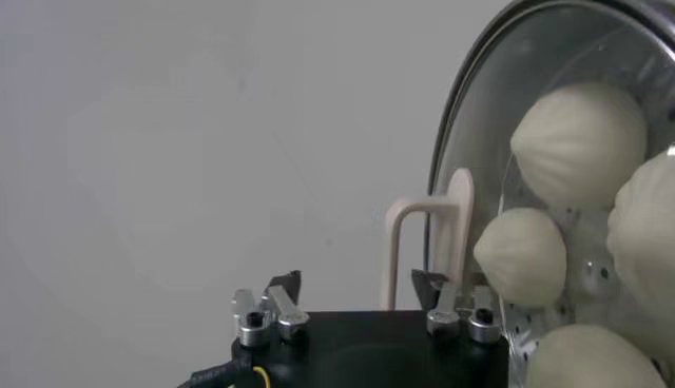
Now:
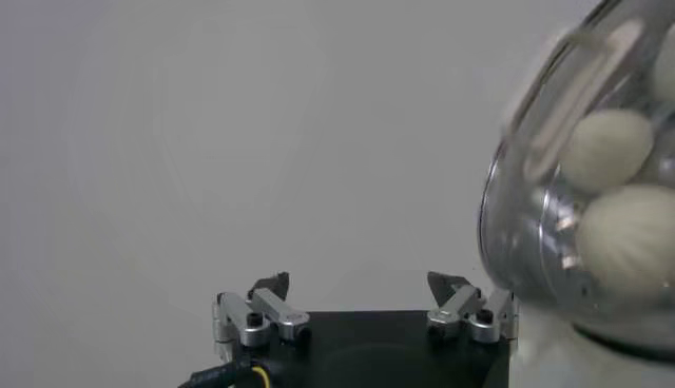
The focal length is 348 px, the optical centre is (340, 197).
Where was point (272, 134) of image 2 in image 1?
[206, 294]
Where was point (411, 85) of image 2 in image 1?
[326, 194]
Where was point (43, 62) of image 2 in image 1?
out of view
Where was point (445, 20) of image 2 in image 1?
[332, 121]
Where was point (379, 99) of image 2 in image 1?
[299, 220]
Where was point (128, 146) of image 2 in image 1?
[60, 362]
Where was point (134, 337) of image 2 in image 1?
out of view
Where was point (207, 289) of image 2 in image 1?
out of view
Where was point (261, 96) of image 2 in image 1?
[180, 261]
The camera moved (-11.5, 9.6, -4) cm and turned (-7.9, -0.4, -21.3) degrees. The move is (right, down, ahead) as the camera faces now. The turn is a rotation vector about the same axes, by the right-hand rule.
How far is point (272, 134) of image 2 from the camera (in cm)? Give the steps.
Match in image 1: (206, 294)
Lens distortion: small
Corrected for the turn = (206, 294) rotated by (7.9, 0.4, 21.3) degrees = (194, 192)
Parallax in x = 194 − 272 = -78 px
Pixels from centre = 194 − 340 = -146 px
Depth = (focal length × move right − pixels from centre × move ahead) ÷ parallax = (348 × (-11.5) − (-146) × (-4)) ÷ (-78) = (-4002 − 584) ÷ (-78) = -4586 ÷ (-78) = 58.8 cm
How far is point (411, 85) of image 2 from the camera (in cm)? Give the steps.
Match in image 1: (326, 194)
Lens distortion: small
Corrected for the turn = (326, 194) rotated by (7.9, 0.4, 21.3) degrees = (339, 142)
Parallax in x = 339 − 411 = -72 px
Pixels from centre = 339 − 340 = -1 px
Depth = (focal length × move right − pixels from centre × move ahead) ÷ parallax = (348 × (-11.5) − (-1) × (-4)) ÷ (-72) = (-4002 − 4) ÷ (-72) = -4006 ÷ (-72) = 55.6 cm
